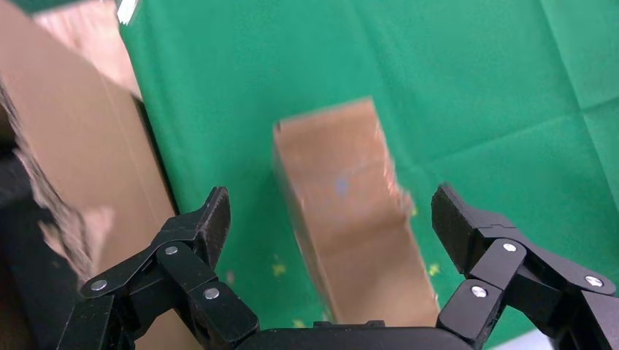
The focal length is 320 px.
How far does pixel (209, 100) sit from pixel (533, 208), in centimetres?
roughly 45.5 cm
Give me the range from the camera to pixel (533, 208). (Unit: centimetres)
roughly 43.9 cm
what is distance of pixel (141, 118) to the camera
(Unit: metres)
roughly 0.359 m
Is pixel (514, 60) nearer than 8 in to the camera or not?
no
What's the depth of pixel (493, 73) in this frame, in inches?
roughly 16.8 in
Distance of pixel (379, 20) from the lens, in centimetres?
roughly 40.0 cm
